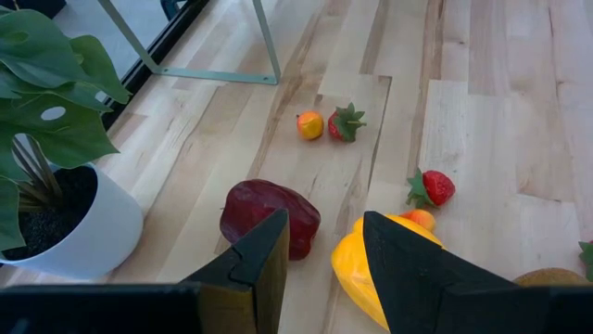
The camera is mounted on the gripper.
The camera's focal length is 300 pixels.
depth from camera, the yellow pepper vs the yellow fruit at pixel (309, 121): closer
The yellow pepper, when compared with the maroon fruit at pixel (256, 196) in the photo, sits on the right.
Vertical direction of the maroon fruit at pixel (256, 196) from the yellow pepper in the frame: up
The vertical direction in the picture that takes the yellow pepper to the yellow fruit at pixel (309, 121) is up.
